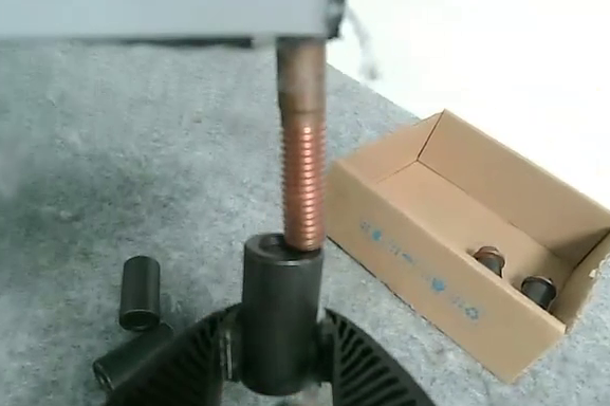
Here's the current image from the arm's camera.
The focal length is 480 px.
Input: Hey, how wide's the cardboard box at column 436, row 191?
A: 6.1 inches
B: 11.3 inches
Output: A
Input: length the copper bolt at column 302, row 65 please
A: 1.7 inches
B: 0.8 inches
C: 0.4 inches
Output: A
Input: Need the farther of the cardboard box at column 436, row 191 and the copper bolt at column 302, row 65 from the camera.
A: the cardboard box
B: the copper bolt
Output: A
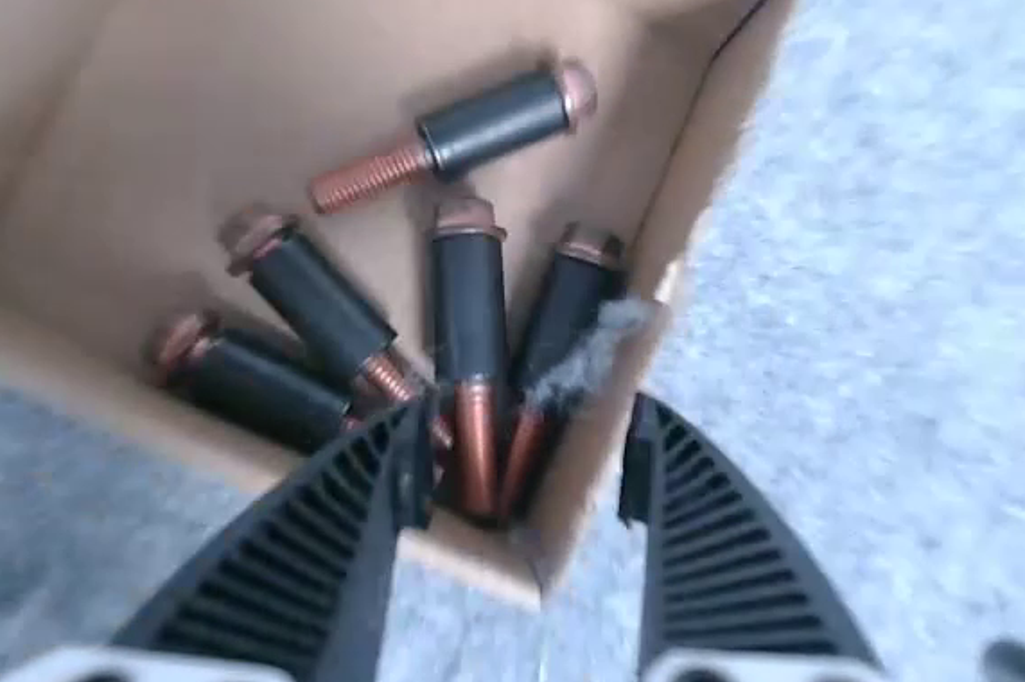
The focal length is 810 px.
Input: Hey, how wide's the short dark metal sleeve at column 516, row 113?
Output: 0.6 inches.
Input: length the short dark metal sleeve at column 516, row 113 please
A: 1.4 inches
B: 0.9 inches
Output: A
